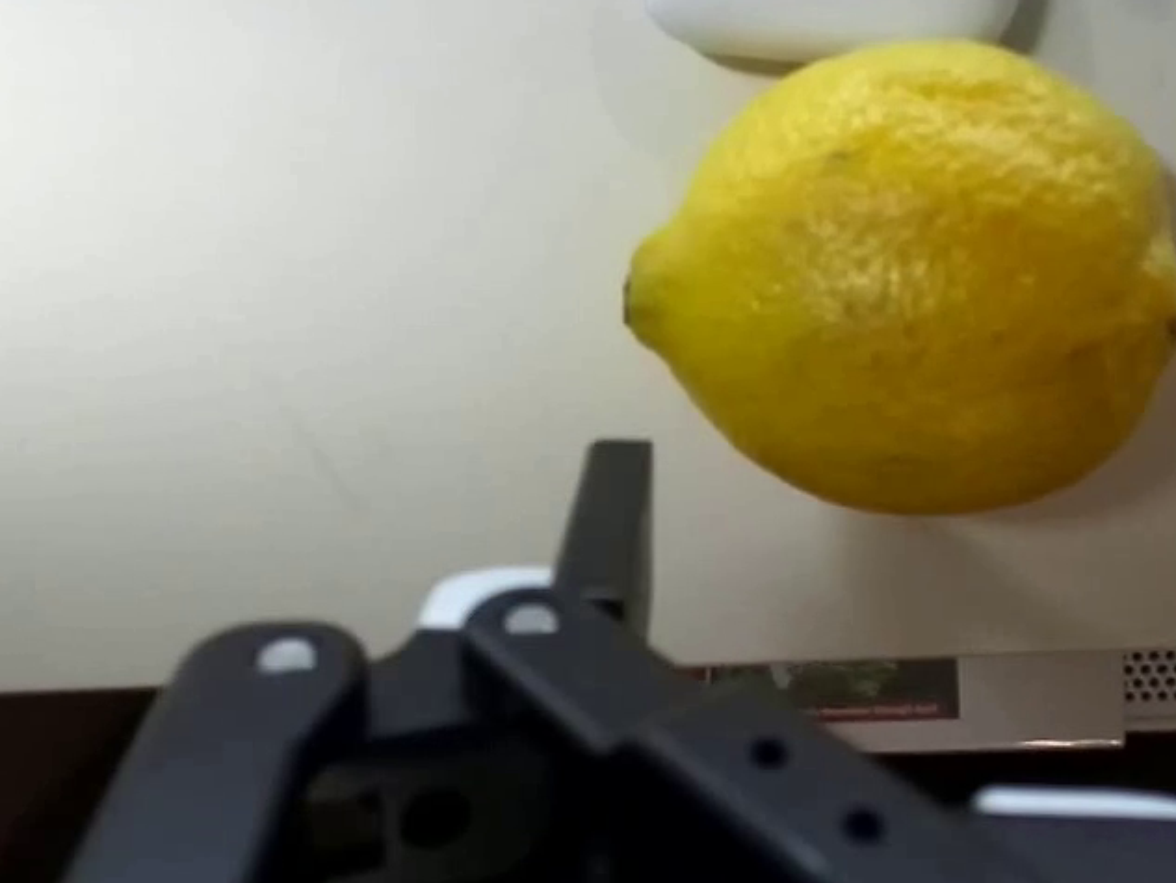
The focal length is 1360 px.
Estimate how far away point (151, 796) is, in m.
0.09
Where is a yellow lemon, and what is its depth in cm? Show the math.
Location: (907, 276)
Endpoints: (721, 135), (1132, 426)
Size in pixels = sqrt((1132 - 721)^2 + (426 - 135)^2) = 504 px
True size: about 6.7 cm
Depth = focal length * true size / size in pixels = 1360 * 6.7 / 504 = 18.1 cm
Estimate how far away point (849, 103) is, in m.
0.18
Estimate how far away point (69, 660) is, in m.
0.25
